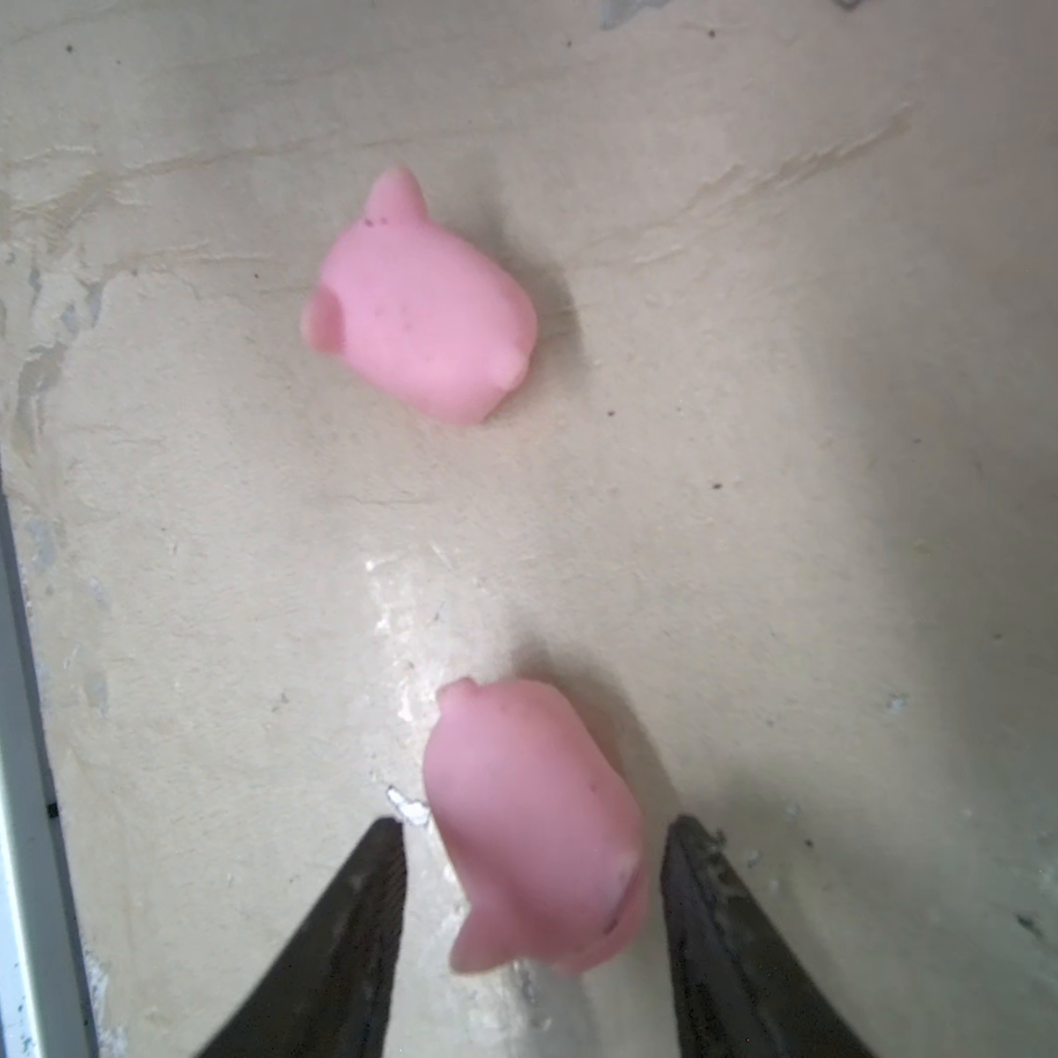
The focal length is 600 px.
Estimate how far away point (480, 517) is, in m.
0.123
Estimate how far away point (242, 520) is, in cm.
13.3
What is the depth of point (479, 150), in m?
0.131
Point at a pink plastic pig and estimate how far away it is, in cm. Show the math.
Pixel: (430, 321)
Endpoints: (336, 242), (527, 370)
Size in the image = sqrt((527 - 336)**2 + (370 - 242)**2) = 230 px
Actual size ~ 4.1 cm
Depth = focal length * actual size / size in the image = 600 * 4.1 / 230 = 10.7 cm
